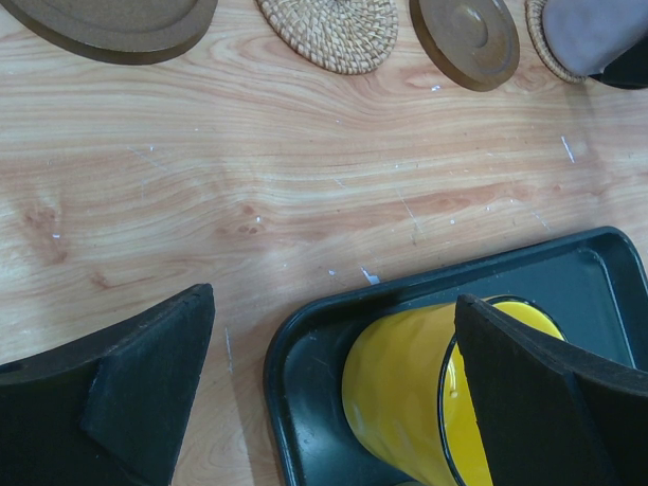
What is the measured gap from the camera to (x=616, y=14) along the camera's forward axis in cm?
32.2

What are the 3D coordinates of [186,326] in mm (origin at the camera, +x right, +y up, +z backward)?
(-41, -25, -124)

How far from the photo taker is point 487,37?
33.6cm

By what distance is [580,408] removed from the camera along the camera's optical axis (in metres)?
0.07

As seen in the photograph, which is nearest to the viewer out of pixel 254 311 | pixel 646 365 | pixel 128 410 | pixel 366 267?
pixel 128 410

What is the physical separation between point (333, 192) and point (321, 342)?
88 millimetres

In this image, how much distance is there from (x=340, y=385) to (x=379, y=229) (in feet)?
0.32

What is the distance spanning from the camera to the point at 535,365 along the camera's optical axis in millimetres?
87

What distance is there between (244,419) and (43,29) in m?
0.20

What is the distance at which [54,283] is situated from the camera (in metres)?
0.18

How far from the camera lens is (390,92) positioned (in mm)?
286

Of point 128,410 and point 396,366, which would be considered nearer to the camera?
point 128,410

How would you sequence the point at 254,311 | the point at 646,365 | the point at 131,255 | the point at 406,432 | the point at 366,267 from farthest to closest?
the point at 646,365, the point at 366,267, the point at 254,311, the point at 131,255, the point at 406,432

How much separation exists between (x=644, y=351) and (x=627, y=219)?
0.419ft

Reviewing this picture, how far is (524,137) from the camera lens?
1.130 ft

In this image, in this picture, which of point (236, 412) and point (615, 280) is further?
point (615, 280)

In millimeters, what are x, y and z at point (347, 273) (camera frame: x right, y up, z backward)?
(14, -18, -242)

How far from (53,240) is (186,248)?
0.06m

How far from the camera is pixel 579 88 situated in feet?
1.31

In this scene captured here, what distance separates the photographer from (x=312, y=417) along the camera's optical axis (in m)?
0.21

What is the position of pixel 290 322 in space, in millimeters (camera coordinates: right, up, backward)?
(-16, -38, -196)

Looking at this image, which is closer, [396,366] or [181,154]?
[396,366]

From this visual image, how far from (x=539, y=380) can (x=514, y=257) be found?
0.675ft
